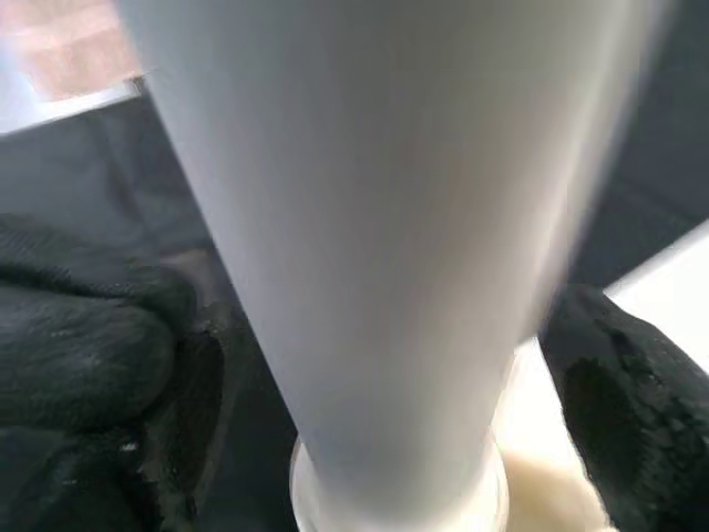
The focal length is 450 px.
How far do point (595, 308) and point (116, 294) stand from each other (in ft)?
0.253

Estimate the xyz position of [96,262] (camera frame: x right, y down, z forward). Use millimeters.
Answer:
(-39, 0, 67)

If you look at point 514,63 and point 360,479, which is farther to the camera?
point 360,479

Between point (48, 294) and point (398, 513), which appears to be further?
point (398, 513)

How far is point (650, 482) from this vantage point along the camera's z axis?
0.062m

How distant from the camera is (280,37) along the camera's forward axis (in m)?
0.042

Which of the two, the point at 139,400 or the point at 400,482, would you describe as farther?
the point at 400,482

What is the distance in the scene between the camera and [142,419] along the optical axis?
0.197 feet

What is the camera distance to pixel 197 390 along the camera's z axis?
2.80 inches

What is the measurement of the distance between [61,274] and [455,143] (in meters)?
0.056

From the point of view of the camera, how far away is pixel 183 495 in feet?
0.217

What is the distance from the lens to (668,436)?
60 millimetres

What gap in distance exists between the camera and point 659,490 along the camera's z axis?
6.1cm

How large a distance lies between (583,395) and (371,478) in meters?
0.044

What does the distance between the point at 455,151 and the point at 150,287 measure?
0.049 meters

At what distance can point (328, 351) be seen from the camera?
0.221 ft

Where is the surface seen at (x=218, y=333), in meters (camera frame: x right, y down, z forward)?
(-0.025, 0.013, 0.081)

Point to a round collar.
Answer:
[495,494]
